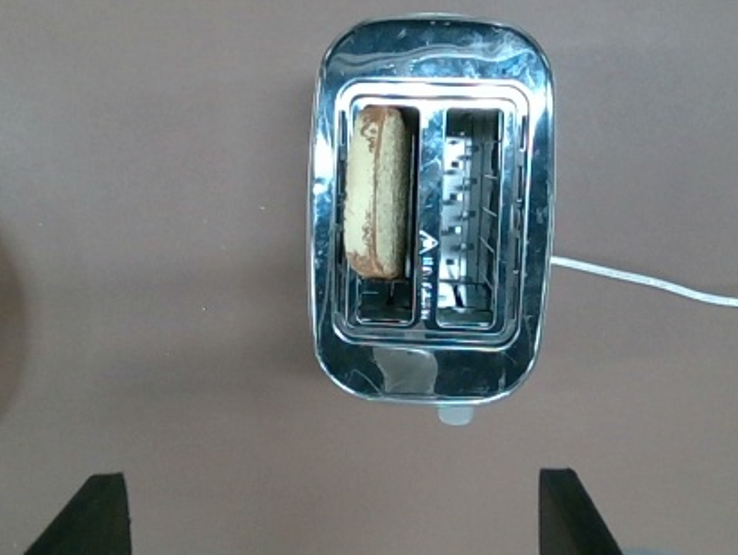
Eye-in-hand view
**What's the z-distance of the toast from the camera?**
Its depth is about 42.6 cm.

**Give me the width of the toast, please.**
It's about 4.0 cm across.

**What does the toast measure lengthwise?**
Probably 10.6 cm.

